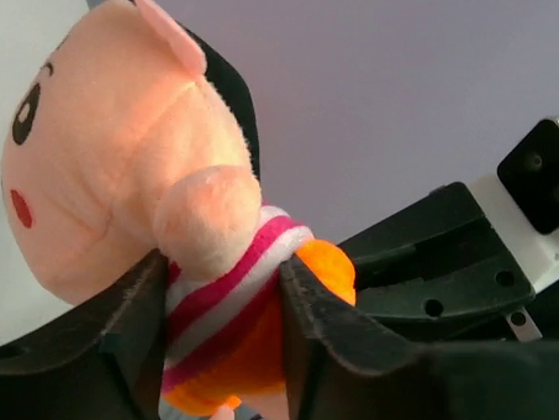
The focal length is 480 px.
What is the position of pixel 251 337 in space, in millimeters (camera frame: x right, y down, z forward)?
(-8, 35, 132)

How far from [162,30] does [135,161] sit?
0.038 meters

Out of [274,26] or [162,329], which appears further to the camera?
[274,26]

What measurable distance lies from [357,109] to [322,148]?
0.205 feet

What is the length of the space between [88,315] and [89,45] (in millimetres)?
89

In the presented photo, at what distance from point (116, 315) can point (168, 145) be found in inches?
2.26

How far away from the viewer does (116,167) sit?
0.134 meters

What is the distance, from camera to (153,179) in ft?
0.435

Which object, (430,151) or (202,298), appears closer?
(202,298)

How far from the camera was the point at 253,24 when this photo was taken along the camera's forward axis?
0.576m

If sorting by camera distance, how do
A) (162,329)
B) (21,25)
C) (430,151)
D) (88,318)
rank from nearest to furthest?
(88,318)
(162,329)
(21,25)
(430,151)

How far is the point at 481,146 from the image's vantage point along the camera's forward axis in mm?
553

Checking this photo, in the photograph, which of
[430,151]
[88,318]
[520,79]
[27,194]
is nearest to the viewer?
[88,318]

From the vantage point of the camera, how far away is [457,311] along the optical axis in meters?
0.194

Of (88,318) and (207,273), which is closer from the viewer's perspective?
(88,318)

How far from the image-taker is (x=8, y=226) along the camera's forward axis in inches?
15.36

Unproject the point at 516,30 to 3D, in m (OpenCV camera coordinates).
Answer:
(0.242, -0.184, 0.508)

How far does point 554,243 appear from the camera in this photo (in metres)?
0.221

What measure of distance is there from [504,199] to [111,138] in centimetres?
18.2

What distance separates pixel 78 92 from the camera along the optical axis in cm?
13.7

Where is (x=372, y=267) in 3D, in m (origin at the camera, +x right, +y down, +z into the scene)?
(0.039, 0.025, 0.210)

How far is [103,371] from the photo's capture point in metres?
0.073

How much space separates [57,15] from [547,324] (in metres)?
0.527
